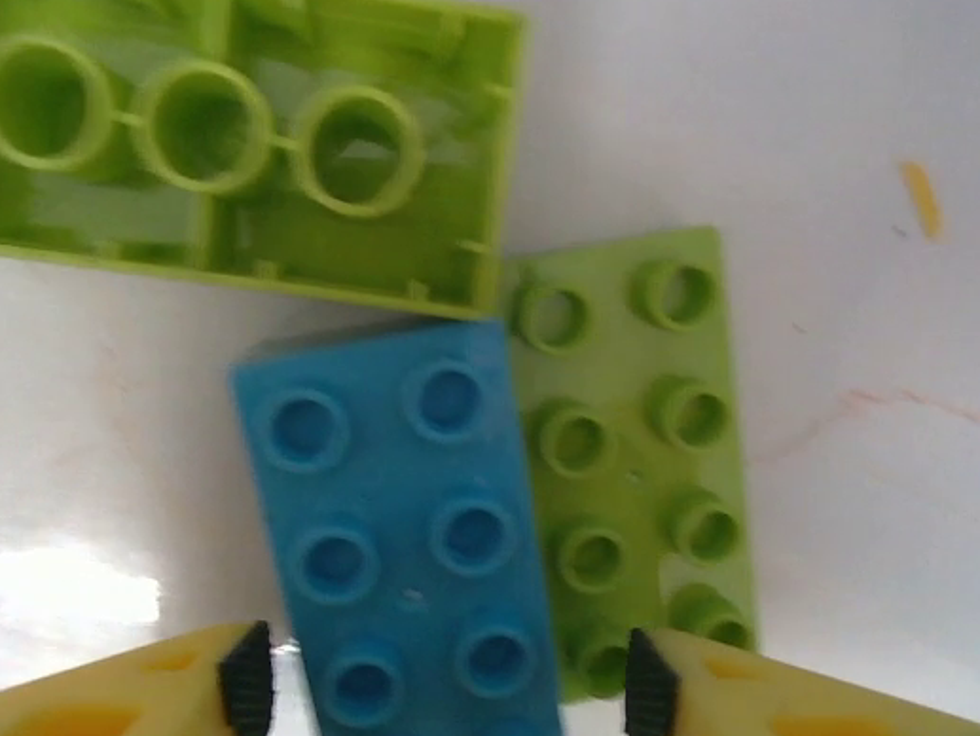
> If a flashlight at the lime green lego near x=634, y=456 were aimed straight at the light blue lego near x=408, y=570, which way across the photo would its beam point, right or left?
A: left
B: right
A
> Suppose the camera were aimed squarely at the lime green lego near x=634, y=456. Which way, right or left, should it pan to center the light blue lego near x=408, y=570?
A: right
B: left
B
